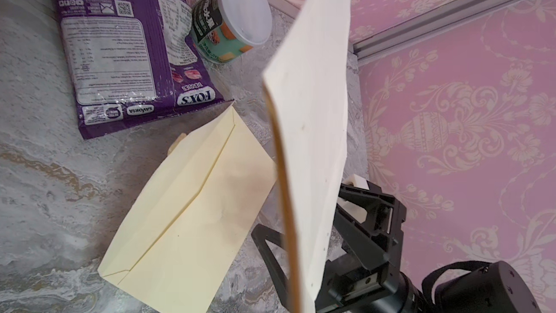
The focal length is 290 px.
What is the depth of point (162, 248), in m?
0.283
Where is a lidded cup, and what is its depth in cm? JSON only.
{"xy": [233, 20], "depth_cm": 28.8}
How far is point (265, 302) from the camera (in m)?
0.382
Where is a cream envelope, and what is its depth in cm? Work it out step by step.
Location: (193, 219)
Opposite edges: (144, 303), (242, 120)
Span in the image = √((242 - 144)² + (303 - 120)²) = 208 px
True span ≈ 22.0 cm
Distance = focal length × true span / span in the image = 290 × 22.0 / 208 = 30.7 cm
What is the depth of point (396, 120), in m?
0.662
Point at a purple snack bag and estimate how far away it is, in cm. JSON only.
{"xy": [132, 37], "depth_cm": 24.3}
